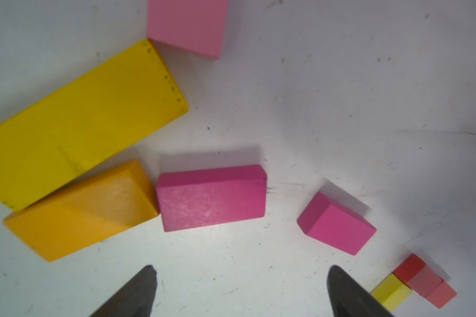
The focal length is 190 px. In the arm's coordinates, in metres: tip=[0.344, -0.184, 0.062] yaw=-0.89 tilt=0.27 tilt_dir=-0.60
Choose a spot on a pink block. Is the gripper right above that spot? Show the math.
Pink block: pixel (207, 197)
Spot straight below the gripper: (228, 222)
Gap right in the image ≈ -0.014 m
Gap up in the image ≈ 0.031 m
Image right, in the arm's axes = (cos(yaw), sin(yaw)) = (cos(-0.89), sin(-0.89)) = (0.629, -0.777)
Image up, in the arm's axes = (-sin(yaw), cos(yaw)) = (0.777, 0.629)
Move = gap right × image right + gap up × image up = -0.014 × (0.629, -0.777) + 0.031 × (0.777, 0.629) = (0.015, 0.030) m
New position = tip + move = (0.344, -0.184) + (0.015, 0.030) = (0.359, -0.154) m
Length of the move = √(0.015² + 0.030²) = 0.034 m
Lined up (within 0.02 m)? 0.034 ≥ 0.02, so no
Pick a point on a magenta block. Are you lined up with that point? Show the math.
Magenta block: pixel (185, 24)
Spot straight below the gripper: (228, 222)
Gap right in the image ≈ -0.017 m
Gap up in the image ≈ 0.103 m
Image right, in the arm's axes = (cos(yaw), sin(yaw)) = (cos(-0.89), sin(-0.89)) = (0.629, -0.777)
Image up, in the arm's axes = (-sin(yaw), cos(yaw)) = (0.777, 0.629)
Move = gap right × image right + gap up × image up = -0.017 × (0.629, -0.777) + 0.103 × (0.777, 0.629) = (0.069, 0.078) m
New position = tip + move = (0.344, -0.184) + (0.069, 0.078) = (0.413, -0.106) m
Length of the move = √(0.069² + 0.078²) = 0.104 m
Lined up (within 0.02 m)? 0.104 ≥ 0.02, so no
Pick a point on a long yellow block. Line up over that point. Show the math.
Long yellow block: pixel (391, 292)
Spot straight below the gripper: (228, 222)
Gap right in the image ≈ 0.173 m
Gap up in the image ≈ -0.113 m
Image right, in the arm's axes = (cos(yaw), sin(yaw)) = (cos(-0.89), sin(-0.89)) = (0.629, -0.777)
Image up, in the arm's axes = (-sin(yaw), cos(yaw)) = (0.777, 0.629)
Move = gap right × image right + gap up × image up = 0.173 × (0.629, -0.777) + (-0.113) × (0.777, 0.629) = (0.021, -0.205) m
New position = tip + move = (0.344, -0.184) + (0.021, -0.205) = (0.365, -0.389) m
Length of the move = √(0.021² + (-0.205)²) = 0.206 m
Lined up already (within 0.02 m)? 0.206 ≥ 0.02, so no
